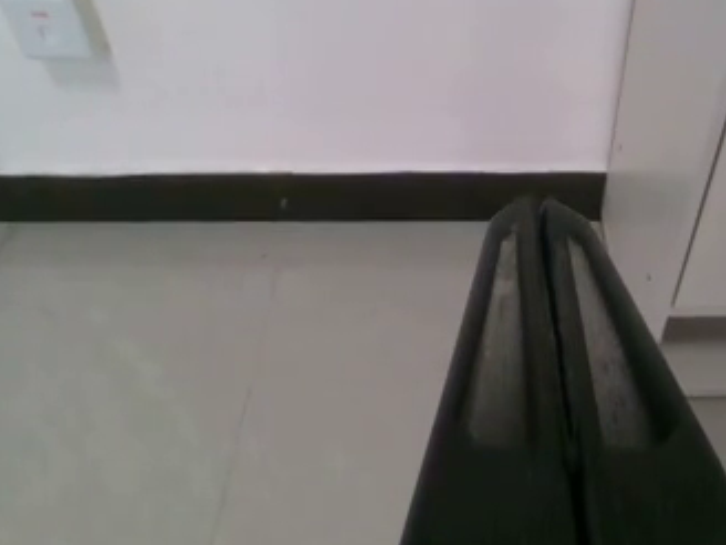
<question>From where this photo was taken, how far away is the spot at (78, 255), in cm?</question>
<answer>about 77.9 cm</answer>
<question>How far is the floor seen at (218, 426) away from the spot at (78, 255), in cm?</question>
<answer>about 26.3 cm</answer>
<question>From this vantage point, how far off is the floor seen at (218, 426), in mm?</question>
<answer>about 636 mm</answer>
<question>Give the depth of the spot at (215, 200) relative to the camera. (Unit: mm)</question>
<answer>about 767 mm</answer>
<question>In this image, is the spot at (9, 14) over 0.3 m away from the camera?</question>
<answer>yes</answer>
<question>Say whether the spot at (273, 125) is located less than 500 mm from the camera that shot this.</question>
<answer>no</answer>
